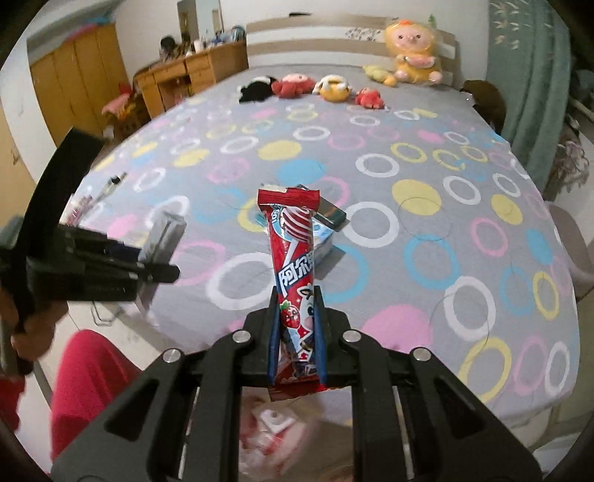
Input: depth of the point at (286, 109)
Output: Looks like 79.0 cm.
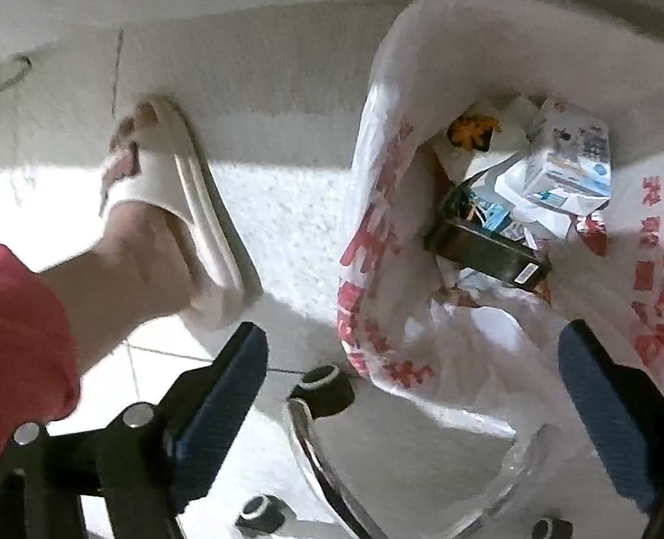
Input: depth of the point at (478, 310)
Output: Looks like 27.0 cm.
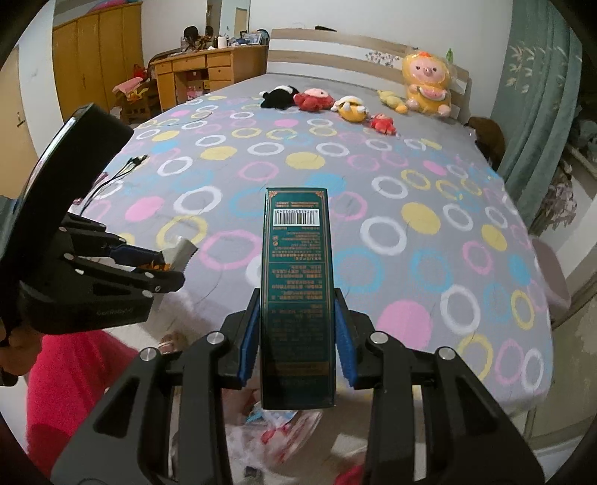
Input: depth of the point at (448, 108)
Output: Looks like 116.2 cm.
